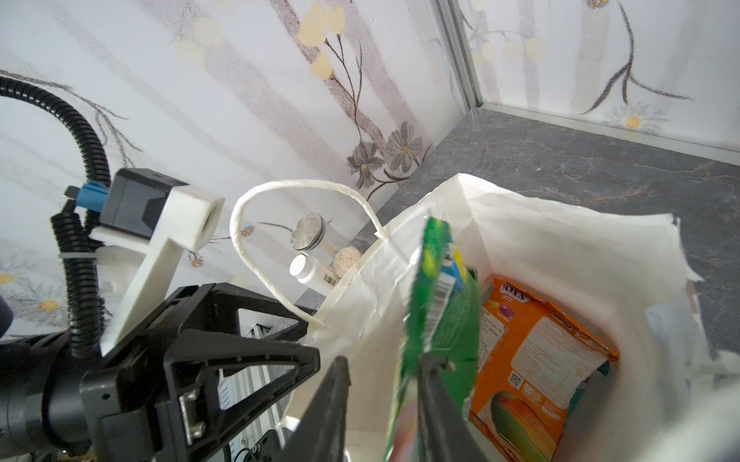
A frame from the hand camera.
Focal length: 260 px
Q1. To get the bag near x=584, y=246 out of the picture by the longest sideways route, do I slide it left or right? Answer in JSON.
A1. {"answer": "left"}

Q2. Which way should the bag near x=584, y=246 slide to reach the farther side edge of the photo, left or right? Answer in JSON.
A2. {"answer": "left"}

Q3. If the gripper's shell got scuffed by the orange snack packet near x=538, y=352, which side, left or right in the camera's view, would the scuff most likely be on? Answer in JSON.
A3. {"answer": "right"}

